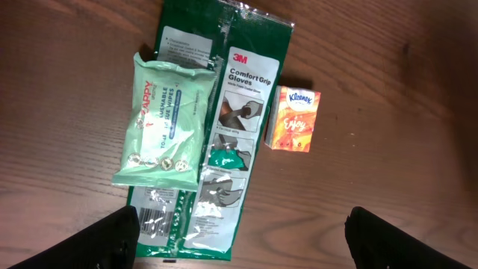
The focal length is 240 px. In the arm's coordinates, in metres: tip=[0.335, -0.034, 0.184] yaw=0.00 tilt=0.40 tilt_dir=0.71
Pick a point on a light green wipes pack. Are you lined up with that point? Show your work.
Light green wipes pack: at (172, 88)
Where the gripper would land: (192, 137)
Offset right in the picture ≈ -0.017 m
Offset up in the picture ≈ 0.049 m
Picture right, in the arm's axes = (cos(yaw), sin(yaw)) = (cos(0.00), sin(0.00)) = (1.000, 0.000)
Picture up, in the arm's axes = (-sin(yaw), cos(yaw)) = (0.000, 1.000)
Move = offset right · picture right + offset up · picture up = -0.017 · (1.000, 0.000) + 0.049 · (0.000, 1.000) = (-0.017, 0.049) m
Target = tip + move = (0.335, -0.034) + (-0.017, 0.049) = (0.318, 0.015) m
Distance to move = √((-0.017)² + 0.049²) = 0.052 m
Lined up (within 0.02 m)? 0.052 ≥ 0.02, so no
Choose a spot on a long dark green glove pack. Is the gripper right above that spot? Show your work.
Long dark green glove pack: at (219, 36)
Where the gripper would land: (192, 137)
Offset right in the picture ≈ 0.033 m
Offset up in the picture ≈ 0.101 m
Picture right, in the arm's axes = (cos(yaw), sin(yaw)) = (cos(0.00), sin(0.00)) = (1.000, 0.000)
Picture up, in the arm's axes = (-sin(yaw), cos(yaw)) = (0.000, 1.000)
Move = offset right · picture right + offset up · picture up = 0.033 · (1.000, 0.000) + 0.101 · (0.000, 1.000) = (0.033, 0.101) m
Target = tip + move = (0.335, -0.034) + (0.033, 0.101) = (0.368, 0.067) m
Distance to move = √(0.033² + 0.101²) = 0.106 m
Lined up (within 0.02 m)? 0.106 ≥ 0.02, so no
